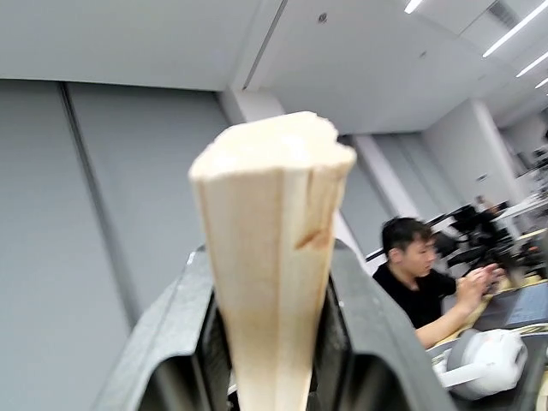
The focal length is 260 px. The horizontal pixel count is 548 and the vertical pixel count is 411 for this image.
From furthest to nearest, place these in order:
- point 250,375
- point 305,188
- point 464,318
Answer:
point 464,318, point 250,375, point 305,188

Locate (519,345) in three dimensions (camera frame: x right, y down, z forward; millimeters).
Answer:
(525, 267, 547)

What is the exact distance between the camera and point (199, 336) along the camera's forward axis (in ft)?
0.181

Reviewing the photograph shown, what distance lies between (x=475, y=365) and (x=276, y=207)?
0.693 m

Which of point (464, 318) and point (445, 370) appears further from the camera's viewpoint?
point (464, 318)

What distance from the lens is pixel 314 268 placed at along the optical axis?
0.058m

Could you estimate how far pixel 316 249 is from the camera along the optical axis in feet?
0.185

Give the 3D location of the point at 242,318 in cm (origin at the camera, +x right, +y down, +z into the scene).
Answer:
(-0.8, 2.4, 6.3)

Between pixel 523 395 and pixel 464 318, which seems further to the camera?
pixel 464 318

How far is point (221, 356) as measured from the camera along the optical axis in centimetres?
6.5

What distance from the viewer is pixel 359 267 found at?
0.067m

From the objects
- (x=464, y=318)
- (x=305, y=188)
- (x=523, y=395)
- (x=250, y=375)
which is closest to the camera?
(x=305, y=188)

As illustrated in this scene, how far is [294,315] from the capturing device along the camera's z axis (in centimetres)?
6.3

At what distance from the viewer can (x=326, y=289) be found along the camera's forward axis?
0.063 metres

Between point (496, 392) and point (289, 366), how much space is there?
693mm

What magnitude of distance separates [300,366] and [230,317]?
28 millimetres

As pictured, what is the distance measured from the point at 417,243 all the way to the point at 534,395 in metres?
0.664

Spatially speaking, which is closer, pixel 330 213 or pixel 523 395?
pixel 330 213

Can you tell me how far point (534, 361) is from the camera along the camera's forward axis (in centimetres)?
55.4

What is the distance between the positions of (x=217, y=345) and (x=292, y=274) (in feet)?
0.083

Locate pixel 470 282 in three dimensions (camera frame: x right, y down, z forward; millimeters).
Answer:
(703, 220, 930)

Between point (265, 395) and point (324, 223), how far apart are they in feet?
0.202

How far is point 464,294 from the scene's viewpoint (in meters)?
0.921
